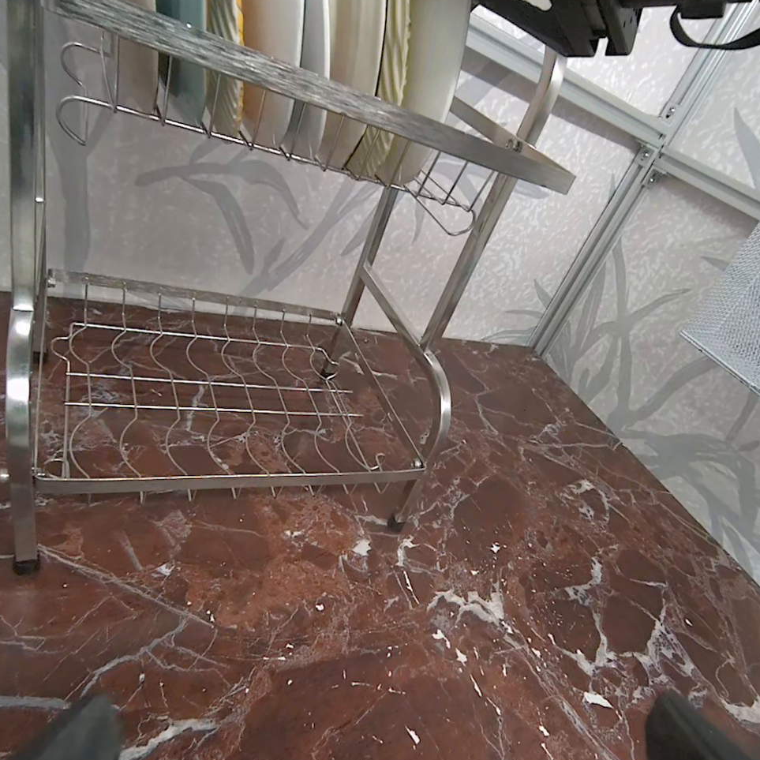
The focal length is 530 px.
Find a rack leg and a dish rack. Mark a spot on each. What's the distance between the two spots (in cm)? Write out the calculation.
Rack leg: pixel (350, 304), depth ~ 62.6 cm
Dish rack: pixel (166, 387), depth ~ 55.9 cm
Gap in the image plane ~ 21.2 cm
Depth gap = 62.6 - 55.9 = 6.7 cm
Distance = sqrt(gap in the image plane**2 + depth gap**2) = sqrt(21.2**2 + 6.7**2) = 22.2 cm
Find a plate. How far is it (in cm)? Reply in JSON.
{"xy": [350, 35], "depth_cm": 27.4}
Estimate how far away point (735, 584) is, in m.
0.699
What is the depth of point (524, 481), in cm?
68.5
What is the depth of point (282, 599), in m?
0.430
